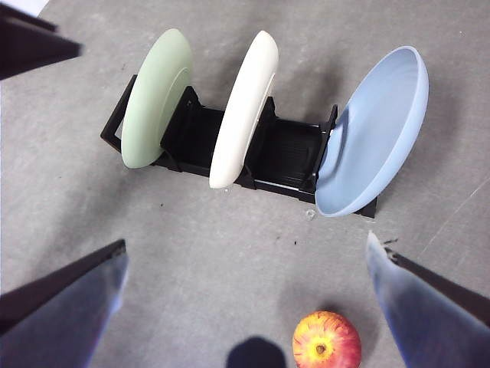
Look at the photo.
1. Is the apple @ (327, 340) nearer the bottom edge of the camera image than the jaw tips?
yes
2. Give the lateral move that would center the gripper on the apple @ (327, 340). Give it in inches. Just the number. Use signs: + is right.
3.0
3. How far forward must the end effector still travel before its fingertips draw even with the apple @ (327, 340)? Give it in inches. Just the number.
5.9
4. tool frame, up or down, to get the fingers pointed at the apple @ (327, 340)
down
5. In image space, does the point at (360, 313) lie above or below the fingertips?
below
